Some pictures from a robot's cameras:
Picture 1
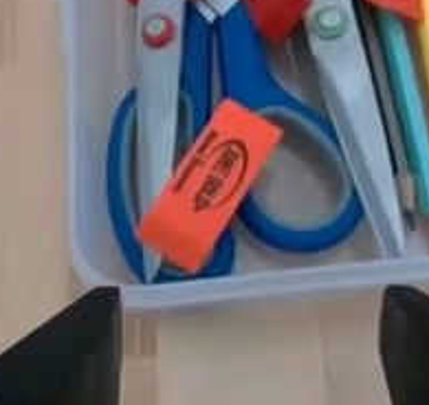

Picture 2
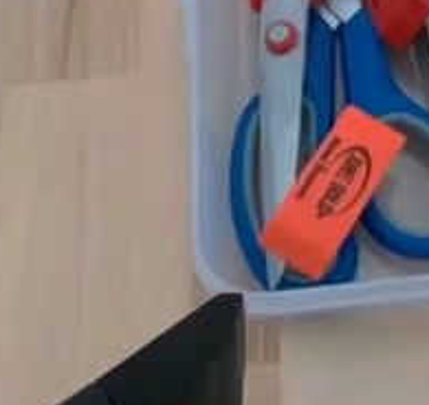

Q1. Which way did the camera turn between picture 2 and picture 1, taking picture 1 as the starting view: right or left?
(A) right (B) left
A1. (B) left

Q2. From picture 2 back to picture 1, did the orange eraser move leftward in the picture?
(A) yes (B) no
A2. (A) yes

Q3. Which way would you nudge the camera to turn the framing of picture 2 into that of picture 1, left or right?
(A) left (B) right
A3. (B) right

